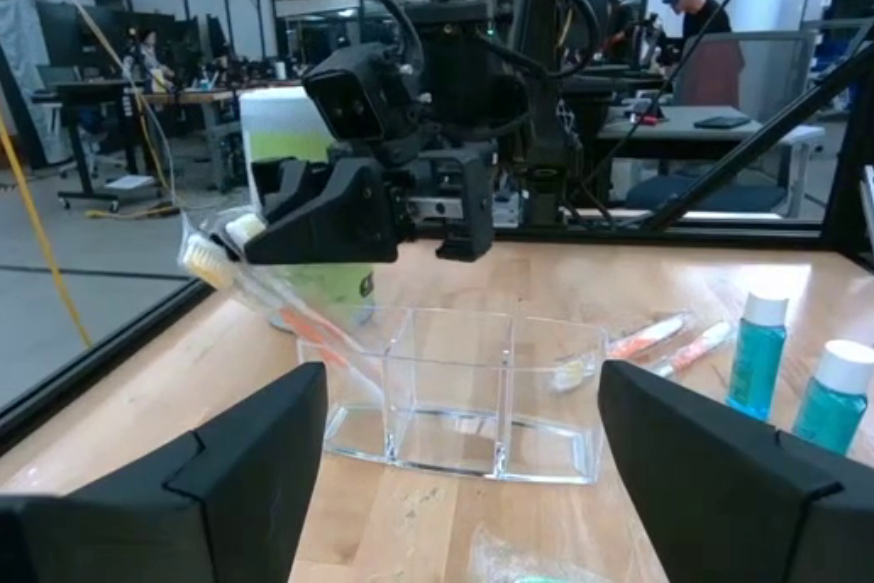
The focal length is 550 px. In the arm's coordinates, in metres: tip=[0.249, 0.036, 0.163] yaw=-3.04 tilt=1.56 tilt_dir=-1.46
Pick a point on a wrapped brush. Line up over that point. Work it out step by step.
Wrapped brush: at (278, 304)
Where the gripper would land: below the image
Gap right in the image ≈ -0.085 m
Gap up in the image ≈ 0.179 m
Image right, in the arm's axes = (cos(yaw), sin(yaw)) = (cos(-3.04), sin(-3.04)) = (-0.995, -0.101)
Image up, in the arm's axes = (-sin(yaw), cos(yaw)) = (0.101, -0.995)
Move = gap right · image right + gap up · image up = -0.085 · (-0.995, -0.101) + 0.179 · (0.101, -0.995) = (0.103, -0.170) m
Target = tip + move = (0.249, 0.036) + (0.103, -0.170) = (0.352, -0.134) m
Distance to move = √(0.103² + (-0.170)²) = 0.199 m
Lined up to begin with (within 0.02 m)? 0.199 ≥ 0.02, so no
